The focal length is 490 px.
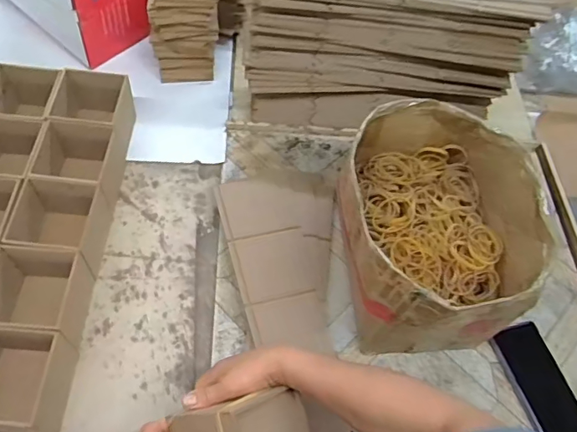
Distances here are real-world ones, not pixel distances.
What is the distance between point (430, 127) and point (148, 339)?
531 mm

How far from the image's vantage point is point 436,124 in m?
0.752

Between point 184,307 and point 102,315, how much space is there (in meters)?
0.125

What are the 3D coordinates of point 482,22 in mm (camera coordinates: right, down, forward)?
(302, -305, 794)

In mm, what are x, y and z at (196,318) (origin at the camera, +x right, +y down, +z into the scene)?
(-143, 157, 737)

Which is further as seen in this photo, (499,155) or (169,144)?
(169,144)

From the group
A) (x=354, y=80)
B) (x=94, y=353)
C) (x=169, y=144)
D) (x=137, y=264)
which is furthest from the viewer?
(x=169, y=144)

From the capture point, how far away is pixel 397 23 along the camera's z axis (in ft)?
2.656

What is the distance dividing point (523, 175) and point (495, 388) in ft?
1.015

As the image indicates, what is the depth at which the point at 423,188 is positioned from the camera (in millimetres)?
766

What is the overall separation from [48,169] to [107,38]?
0.325 metres

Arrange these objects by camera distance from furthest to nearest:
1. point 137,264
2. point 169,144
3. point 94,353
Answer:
point 169,144
point 137,264
point 94,353

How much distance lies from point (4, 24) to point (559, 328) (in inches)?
47.70

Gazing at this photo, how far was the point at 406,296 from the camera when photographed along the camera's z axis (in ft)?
1.942

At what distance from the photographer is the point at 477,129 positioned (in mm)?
740

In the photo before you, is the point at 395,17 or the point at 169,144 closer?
the point at 395,17

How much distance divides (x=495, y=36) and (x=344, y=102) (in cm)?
26.1

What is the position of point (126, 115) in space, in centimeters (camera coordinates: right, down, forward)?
(-28.3, -17.5, 82.4)

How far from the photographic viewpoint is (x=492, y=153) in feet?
2.441

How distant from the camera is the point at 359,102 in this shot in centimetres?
91.3

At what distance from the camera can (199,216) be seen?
0.829 meters

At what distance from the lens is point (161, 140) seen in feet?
3.252

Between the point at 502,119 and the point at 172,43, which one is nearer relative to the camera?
the point at 172,43
